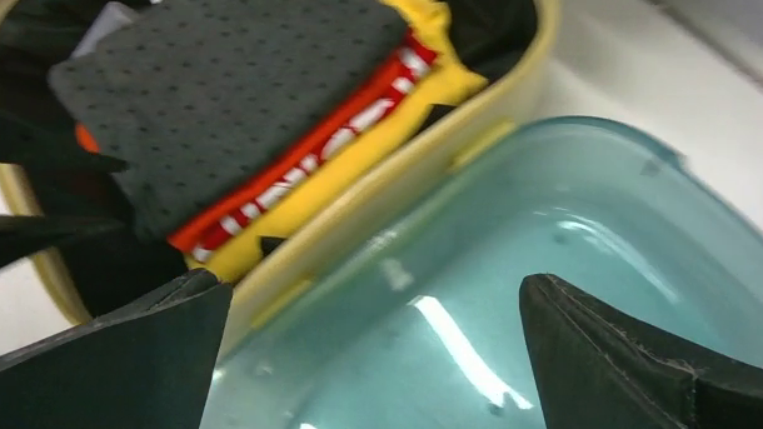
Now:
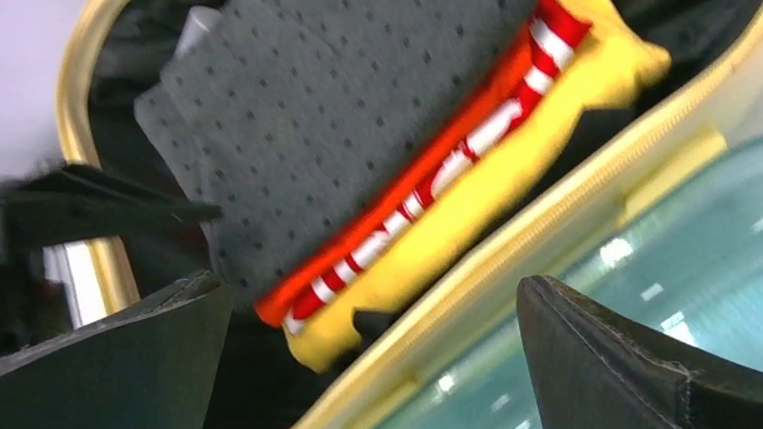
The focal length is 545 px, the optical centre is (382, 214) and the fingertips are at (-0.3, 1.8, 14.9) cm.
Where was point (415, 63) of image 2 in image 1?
[321, 60]
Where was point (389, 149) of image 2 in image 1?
[299, 117]
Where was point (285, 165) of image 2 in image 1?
[205, 127]
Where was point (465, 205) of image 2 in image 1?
[348, 165]
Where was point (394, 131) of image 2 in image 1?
[304, 105]
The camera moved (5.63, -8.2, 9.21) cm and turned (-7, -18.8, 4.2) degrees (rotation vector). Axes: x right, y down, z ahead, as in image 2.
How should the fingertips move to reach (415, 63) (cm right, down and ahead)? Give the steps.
Match in image 1: (321, 60)
Lens distortion: small
With the camera's turn undone = (321, 60) rotated by (7, 18.8, -4.2) degrees = (489, -20)
Parallax in y = -20 - 63 = -83 px
Pixels from centre = -20 - 214 = -234 px
Depth = (focal length * move down - pixels from centre * move ahead) / parallax = (545 * (-8.2) - (-234) * 9.21) / (-83) = (-4469 - (-2155.14)) / (-83) = -2313.86 / (-83) = 27.9 cm
Right of the camera = (x - centre x) * depth / focal length = (415 - 382) * 27.9 / 545 = 1.7 cm
Down from the camera = (y - centre y) * depth / focal length = (63 - 214) * 27.9 / 545 = -7.7 cm
From the fingertips = (right, down, depth) - fingertips = (1.7, -7.7, 27.9) - (-0.3, 1.8, 14.9) = (2.0, -9.5, 13.0) cm
Between the fingers? no
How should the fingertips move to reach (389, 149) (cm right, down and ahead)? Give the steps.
Match in image 1: (299, 117)
Lens distortion: small
With the camera's turn undone = (299, 117) rotated by (7, 18.8, -4.2) degrees = (470, 46)
Parallax in y = 46 - 149 = -103 px
Pixels from centre = 46 - 214 = -168 px
Depth = (focal length * move down - pixels from centre * move ahead) / parallax = (545 * (-8.2) - (-168) * 9.21) / (-103) = (-4469 - (-1547.28)) / (-103) = -2921.72 / (-103) = 28.4 cm
Right of the camera = (x - centre x) * depth / focal length = (389 - 382) * 28.4 / 545 = 0.4 cm
Down from the camera = (y - centre y) * depth / focal length = (149 - 214) * 28.4 / 545 = -3.4 cm
From the fingertips = (right, down, depth) - fingertips = (0.4, -3.4, 28.4) - (-0.3, 1.8, 14.9) = (0.7, -5.2, 13.5) cm
Between the fingers? no
